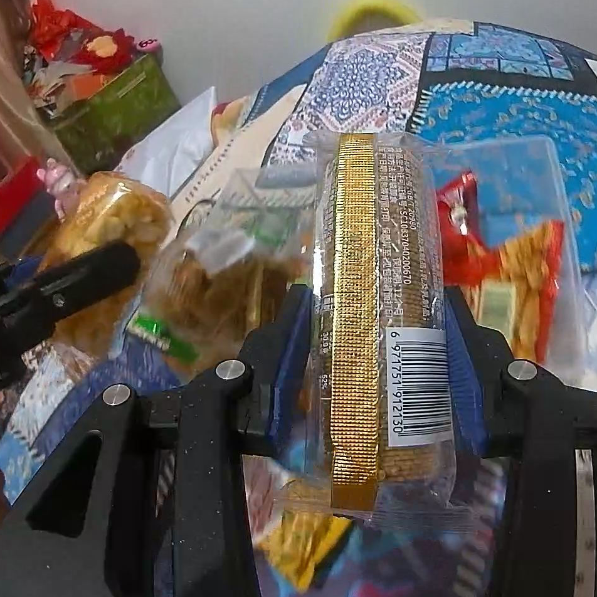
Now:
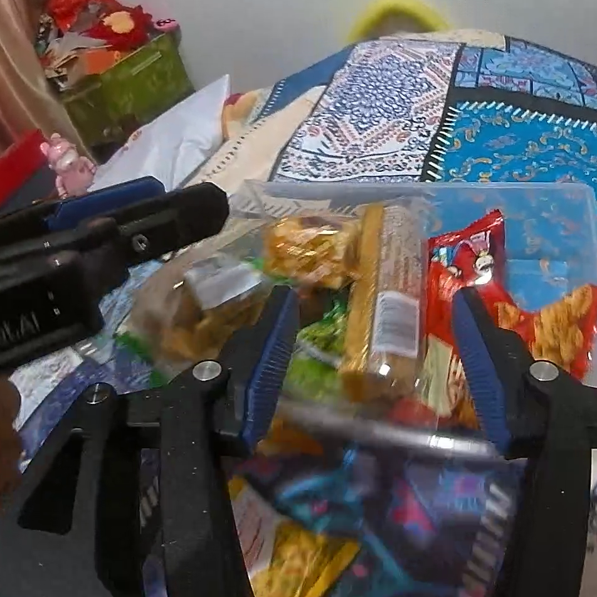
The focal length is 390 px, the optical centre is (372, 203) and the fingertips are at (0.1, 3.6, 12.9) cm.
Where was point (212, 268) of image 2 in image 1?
[213, 238]
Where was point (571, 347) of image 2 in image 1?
[537, 275]
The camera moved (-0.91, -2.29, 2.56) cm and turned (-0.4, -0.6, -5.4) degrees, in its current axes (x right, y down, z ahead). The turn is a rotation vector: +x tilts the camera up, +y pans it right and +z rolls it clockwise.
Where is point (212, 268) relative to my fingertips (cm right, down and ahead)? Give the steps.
Match in image 1: (213, 238)
Lens distortion: large, but it mostly cancels out here
With the camera's turn undone = (213, 238) rotated by (0.4, 0.6, 5.4) degrees = (215, 220)
Parallax in y = 220 - 268 = -48 px
Pixels from centre = 220 - 203 = 17 px
Depth = (focal length * move down - pixels from centre * move ahead) / parallax = (390 * (-2.29) - 17 * 2.56) / (-48) = (-893.1 - 43.52) / (-48) = -936.62 / (-48) = 19.5 cm
Right of the camera: about -8.6 cm
Down from the camera: about 3.5 cm
Offset = (right, down, depth) - fingertips = (-8.6, 3.5, 19.5) - (0.1, 3.6, 12.9) = (-8.7, -0.1, 6.6) cm
If I closed now, would that point be between the fingertips? no
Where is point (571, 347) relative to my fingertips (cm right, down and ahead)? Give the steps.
Match in image 1: (537, 275)
Lens distortion: too large to triangulate
Depth by eye: about 15.1 cm
Right of the camera: about 9.1 cm
Down from the camera: about 6.5 cm
Offset = (right, down, depth) - fingertips = (9.1, 6.5, 15.1) - (0.1, 3.6, 12.9) = (9.0, 2.9, 2.2) cm
If I closed now, would that point be between the fingertips? no
